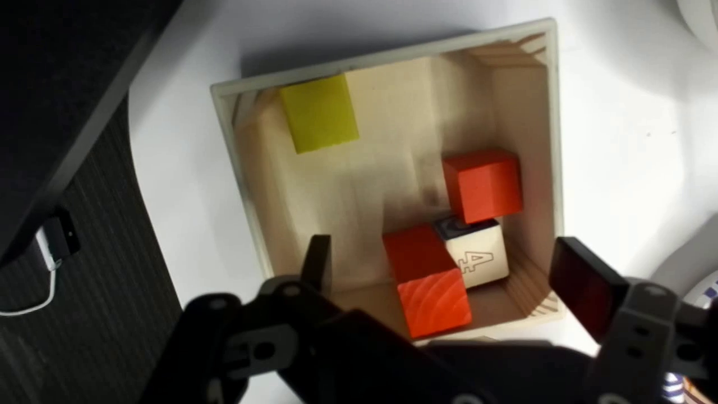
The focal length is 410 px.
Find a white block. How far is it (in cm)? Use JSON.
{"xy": [472, 240], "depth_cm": 21.0}
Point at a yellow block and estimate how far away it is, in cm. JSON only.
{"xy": [315, 100], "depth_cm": 18.2}
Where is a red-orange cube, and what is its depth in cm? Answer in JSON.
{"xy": [479, 171], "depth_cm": 19.9}
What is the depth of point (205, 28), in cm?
19.9
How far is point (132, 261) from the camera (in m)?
1.074
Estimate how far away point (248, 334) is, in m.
0.110
